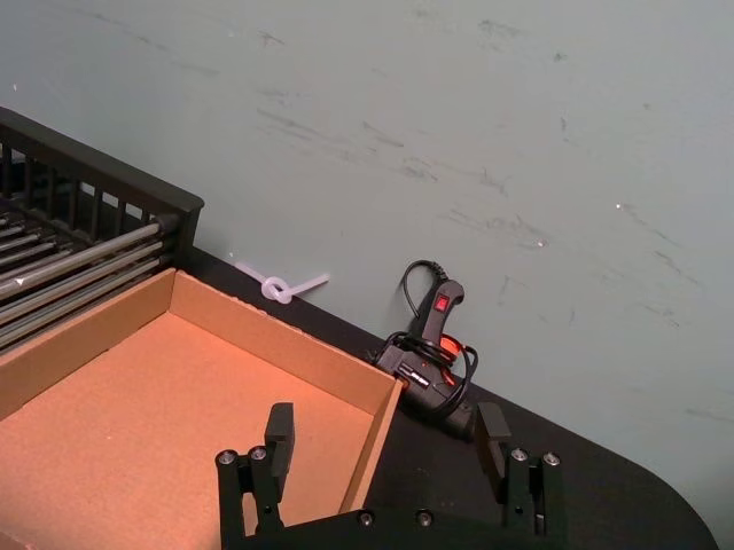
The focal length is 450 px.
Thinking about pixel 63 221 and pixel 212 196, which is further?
pixel 212 196

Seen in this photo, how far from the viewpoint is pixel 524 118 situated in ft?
1.10

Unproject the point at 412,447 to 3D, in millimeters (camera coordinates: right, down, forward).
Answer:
(31, 122, 332)

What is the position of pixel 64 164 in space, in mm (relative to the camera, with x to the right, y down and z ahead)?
(-242, -93, 355)

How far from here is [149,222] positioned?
324 mm

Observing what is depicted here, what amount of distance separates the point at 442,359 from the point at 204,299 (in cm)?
19.3

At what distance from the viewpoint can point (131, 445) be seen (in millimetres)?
259

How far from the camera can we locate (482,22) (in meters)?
0.32

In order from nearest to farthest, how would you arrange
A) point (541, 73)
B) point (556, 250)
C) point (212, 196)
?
1. point (541, 73)
2. point (556, 250)
3. point (212, 196)

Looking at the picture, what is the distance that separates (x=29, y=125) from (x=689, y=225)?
0.53 metres

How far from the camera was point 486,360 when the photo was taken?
0.41m

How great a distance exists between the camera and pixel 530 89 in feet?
1.08

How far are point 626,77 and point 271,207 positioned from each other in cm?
30.5

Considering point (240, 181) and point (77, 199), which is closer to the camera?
point (77, 199)

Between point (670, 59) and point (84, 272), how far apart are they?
40.2cm

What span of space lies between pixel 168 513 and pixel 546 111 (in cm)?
35.3

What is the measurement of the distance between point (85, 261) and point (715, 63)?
16.32 inches

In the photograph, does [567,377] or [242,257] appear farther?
[242,257]

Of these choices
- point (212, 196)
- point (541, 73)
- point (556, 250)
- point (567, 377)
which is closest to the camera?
point (541, 73)

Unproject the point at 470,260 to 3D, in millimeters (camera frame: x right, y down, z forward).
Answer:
(86, -18, 386)

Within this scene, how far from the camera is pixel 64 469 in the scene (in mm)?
234

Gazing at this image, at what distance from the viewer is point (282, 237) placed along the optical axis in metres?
0.44

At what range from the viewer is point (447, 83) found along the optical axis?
1.128 feet
